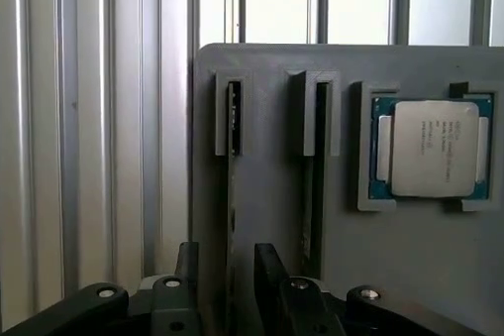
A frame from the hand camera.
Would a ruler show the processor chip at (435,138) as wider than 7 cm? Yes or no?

no

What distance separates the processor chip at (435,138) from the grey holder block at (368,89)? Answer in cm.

approximately 3.5 cm

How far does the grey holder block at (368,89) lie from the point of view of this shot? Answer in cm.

approximately 17.2 cm

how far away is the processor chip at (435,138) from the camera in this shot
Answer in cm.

approximately 16.9 cm

